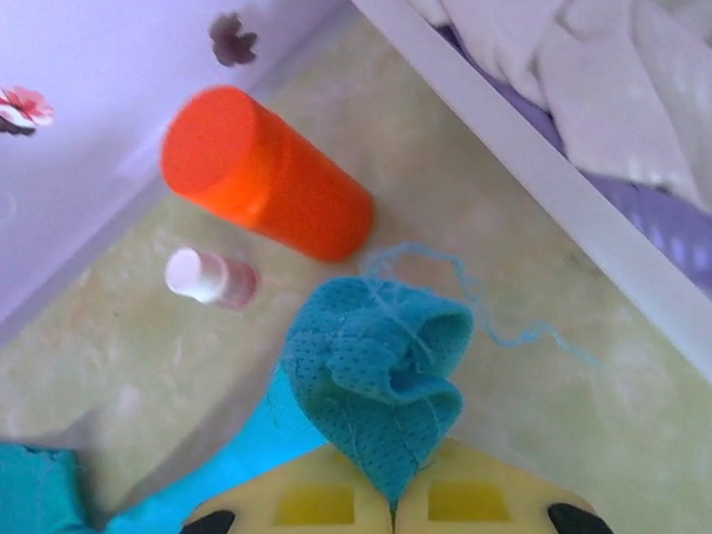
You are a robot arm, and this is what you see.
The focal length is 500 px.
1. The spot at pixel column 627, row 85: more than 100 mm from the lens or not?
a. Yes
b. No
a.
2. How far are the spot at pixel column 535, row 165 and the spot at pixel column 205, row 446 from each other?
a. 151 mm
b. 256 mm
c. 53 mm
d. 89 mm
b.
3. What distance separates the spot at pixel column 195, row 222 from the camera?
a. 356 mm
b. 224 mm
a.
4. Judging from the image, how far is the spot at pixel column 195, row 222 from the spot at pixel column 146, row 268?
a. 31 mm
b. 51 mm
b.
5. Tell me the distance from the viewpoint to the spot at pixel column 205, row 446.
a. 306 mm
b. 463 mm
a.
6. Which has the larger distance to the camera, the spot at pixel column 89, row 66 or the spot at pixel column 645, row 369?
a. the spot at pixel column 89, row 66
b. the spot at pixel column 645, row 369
a.
